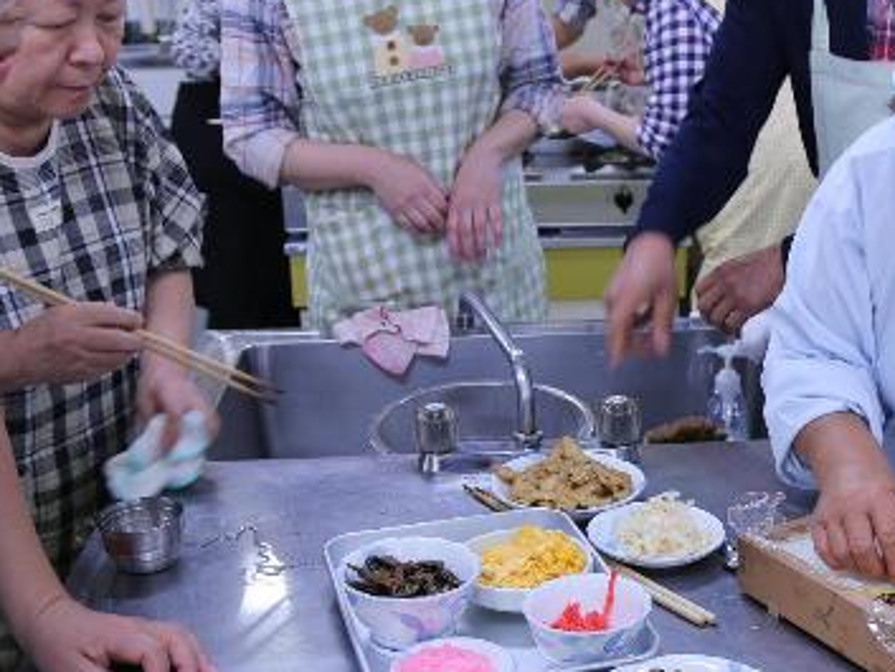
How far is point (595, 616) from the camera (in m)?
1.529
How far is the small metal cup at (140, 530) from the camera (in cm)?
173.3
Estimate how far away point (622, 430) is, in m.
2.178
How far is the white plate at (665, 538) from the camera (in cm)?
179.7
